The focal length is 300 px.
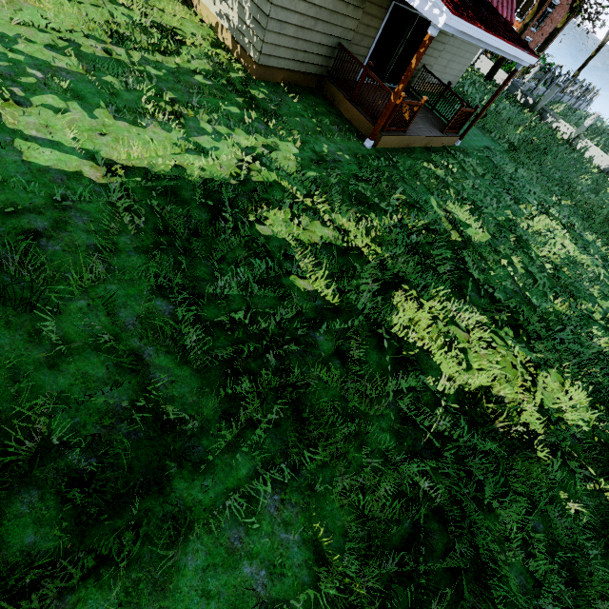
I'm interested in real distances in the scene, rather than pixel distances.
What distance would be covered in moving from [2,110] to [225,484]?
244 inches

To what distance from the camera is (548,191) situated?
43.9 feet

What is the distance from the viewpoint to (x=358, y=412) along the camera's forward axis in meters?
4.12

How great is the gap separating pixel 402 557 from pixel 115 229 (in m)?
5.35

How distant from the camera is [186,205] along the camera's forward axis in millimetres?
4945

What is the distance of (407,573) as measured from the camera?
3305 millimetres

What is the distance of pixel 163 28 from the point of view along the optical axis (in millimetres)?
7770

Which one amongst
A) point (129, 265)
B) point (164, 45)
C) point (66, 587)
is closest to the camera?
point (66, 587)

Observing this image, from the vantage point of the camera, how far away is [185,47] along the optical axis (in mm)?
7855

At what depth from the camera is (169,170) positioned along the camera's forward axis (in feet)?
17.1

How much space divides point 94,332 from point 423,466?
4399 millimetres

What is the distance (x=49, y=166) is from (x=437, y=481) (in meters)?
6.90

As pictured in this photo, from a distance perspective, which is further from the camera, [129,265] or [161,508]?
[129,265]

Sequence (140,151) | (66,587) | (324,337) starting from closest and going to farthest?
(66,587), (324,337), (140,151)

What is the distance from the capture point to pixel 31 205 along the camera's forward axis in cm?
392

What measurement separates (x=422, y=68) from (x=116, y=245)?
13521mm

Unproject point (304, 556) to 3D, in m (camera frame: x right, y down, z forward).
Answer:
(0.00, 2.51, 3.04)

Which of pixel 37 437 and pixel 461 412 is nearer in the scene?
pixel 37 437

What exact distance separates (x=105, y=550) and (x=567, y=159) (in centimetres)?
2327

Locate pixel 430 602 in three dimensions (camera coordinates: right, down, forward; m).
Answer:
(1.30, 3.07, 3.13)

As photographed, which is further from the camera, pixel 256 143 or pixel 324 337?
pixel 256 143

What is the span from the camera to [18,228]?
3.70 metres

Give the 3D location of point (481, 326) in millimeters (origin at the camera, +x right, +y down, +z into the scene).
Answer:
(3614, 458, 6234)
